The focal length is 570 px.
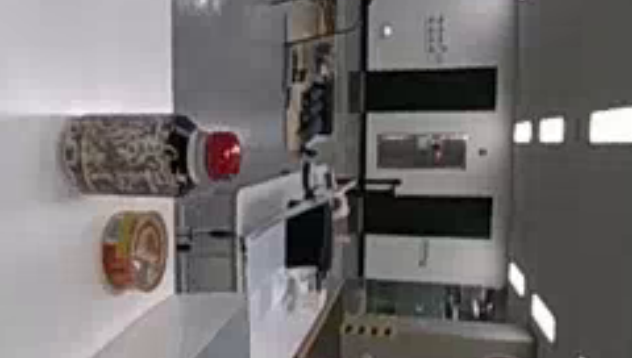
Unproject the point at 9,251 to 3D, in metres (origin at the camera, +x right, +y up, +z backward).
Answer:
(-0.208, -0.049, -0.367)

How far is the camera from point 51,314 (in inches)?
16.30

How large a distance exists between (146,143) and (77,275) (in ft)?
0.442

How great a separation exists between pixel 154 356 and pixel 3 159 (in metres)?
0.204

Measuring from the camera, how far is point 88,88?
1.513 ft

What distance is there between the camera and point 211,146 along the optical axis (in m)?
0.414

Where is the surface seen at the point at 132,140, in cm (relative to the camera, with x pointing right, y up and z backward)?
(-13.4, 2.8, -40.7)

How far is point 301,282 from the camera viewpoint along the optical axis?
1875 millimetres

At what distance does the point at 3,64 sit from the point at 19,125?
42mm

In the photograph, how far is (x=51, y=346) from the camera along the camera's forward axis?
414mm

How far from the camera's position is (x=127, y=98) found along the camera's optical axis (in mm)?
530

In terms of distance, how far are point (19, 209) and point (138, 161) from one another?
88 millimetres

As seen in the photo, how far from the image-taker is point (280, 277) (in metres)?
1.609

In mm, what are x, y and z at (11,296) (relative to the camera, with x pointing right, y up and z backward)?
(-208, -80, -369)

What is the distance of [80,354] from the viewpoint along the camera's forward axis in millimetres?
452

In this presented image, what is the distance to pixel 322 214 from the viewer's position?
1657 mm
